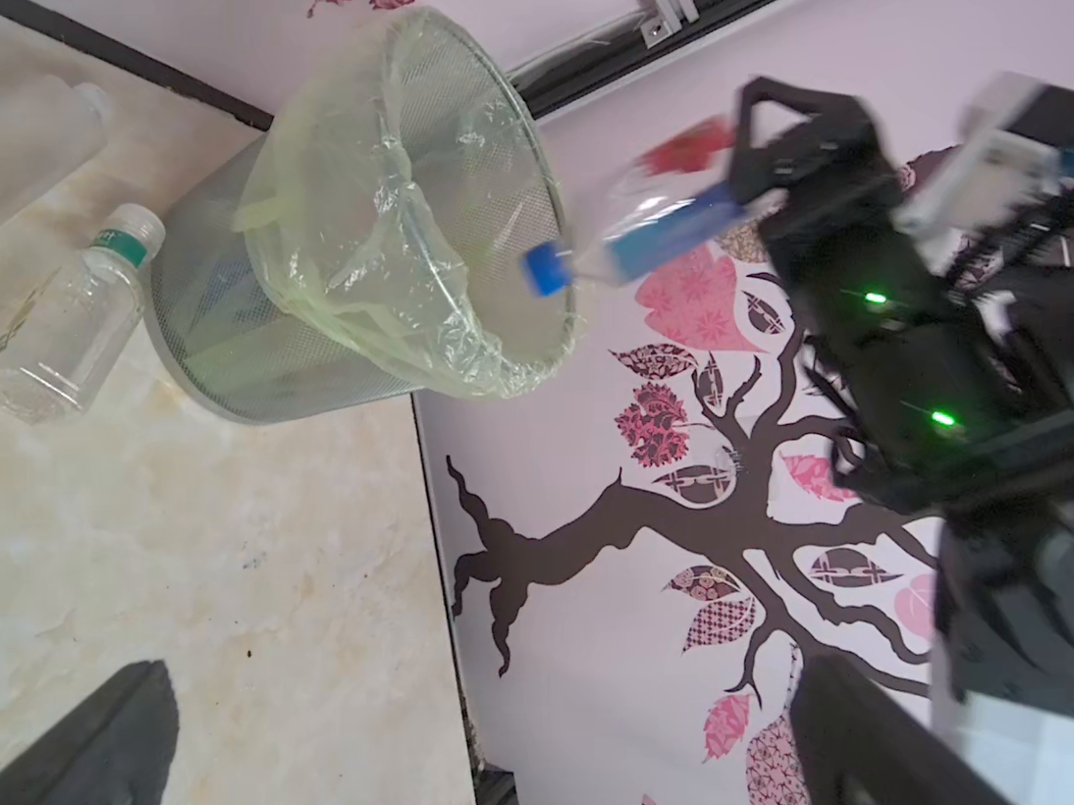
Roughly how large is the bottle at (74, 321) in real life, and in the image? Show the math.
Real span ≈ 16.4 cm
Edge pixels: (14, 413), (149, 211)
Span in the image = √((149 - 14)² + (413 - 211)²) = 243 px
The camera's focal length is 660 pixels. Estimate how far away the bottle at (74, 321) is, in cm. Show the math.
Depth = focal length · real span / span in the image = 660 · 16.4 / 243 = 44.5 cm
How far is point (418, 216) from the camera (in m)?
0.38
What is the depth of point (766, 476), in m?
0.67
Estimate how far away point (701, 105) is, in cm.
74.1
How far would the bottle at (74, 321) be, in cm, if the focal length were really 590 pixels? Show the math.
Depth = focal length · real span / span in the image = 590 · 16.4 / 243 = 39.8 cm
